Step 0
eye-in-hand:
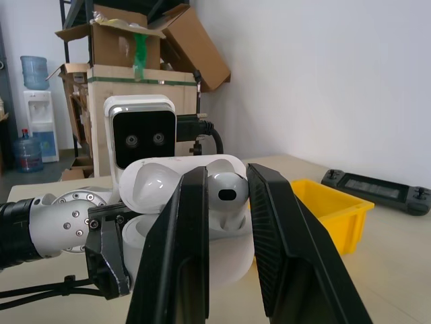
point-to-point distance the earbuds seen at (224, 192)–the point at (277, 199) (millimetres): 28
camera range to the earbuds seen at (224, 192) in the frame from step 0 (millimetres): 95
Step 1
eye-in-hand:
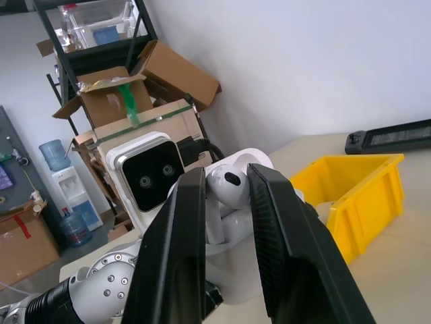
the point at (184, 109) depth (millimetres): 1104
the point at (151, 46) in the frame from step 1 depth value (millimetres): 1085
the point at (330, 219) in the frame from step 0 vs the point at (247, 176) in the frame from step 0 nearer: point at (247, 176) in the frame from step 0
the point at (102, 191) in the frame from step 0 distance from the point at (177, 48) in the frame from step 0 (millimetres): 929
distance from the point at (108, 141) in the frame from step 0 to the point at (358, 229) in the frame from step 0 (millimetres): 359
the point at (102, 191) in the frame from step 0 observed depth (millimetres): 231
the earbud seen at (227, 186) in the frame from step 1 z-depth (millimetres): 92
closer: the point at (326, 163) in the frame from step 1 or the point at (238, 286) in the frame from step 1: point at (238, 286) in the frame from step 1
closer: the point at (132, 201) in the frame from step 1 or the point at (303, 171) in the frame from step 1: point at (132, 201) in the frame from step 1
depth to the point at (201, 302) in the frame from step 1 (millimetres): 63
